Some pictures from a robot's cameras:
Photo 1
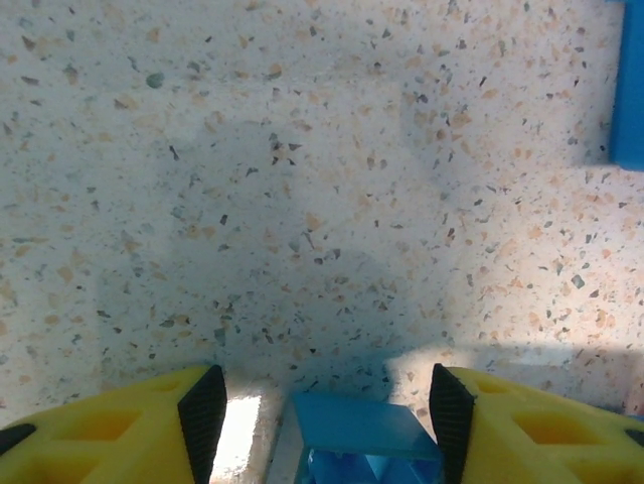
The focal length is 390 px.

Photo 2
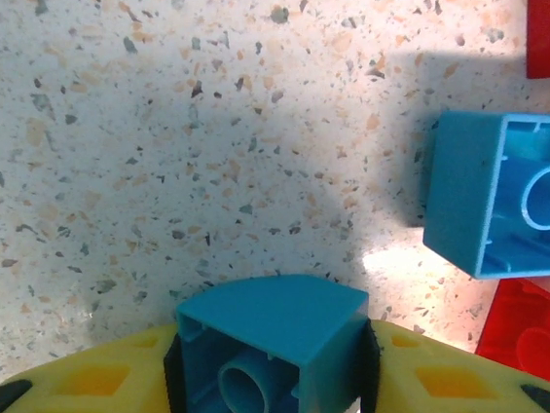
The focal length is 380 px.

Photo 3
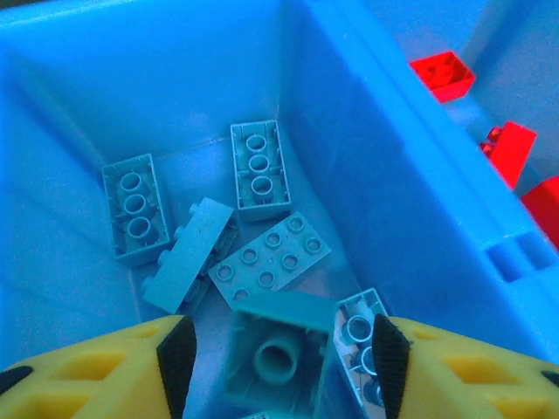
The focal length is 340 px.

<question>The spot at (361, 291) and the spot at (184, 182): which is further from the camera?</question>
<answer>spot at (184, 182)</answer>
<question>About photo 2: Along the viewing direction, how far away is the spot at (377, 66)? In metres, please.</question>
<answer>0.08</answer>
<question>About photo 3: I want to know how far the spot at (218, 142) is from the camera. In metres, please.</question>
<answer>0.24</answer>
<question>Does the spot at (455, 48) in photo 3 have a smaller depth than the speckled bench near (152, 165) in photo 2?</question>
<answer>Nope.</answer>
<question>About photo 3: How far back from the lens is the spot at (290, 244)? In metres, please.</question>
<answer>0.19</answer>
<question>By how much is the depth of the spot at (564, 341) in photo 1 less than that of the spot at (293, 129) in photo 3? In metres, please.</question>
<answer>0.11</answer>
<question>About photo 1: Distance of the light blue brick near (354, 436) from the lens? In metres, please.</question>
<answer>0.08</answer>
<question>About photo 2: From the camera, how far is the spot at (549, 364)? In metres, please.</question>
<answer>0.09</answer>
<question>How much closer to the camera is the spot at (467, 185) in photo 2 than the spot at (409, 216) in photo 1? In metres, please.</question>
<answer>0.02</answer>
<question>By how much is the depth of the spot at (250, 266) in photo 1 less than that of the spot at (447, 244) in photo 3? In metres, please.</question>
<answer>0.02</answer>
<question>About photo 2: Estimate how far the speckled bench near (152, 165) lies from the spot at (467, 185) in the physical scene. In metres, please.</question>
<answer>0.06</answer>
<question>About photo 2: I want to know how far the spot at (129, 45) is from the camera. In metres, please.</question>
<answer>0.07</answer>
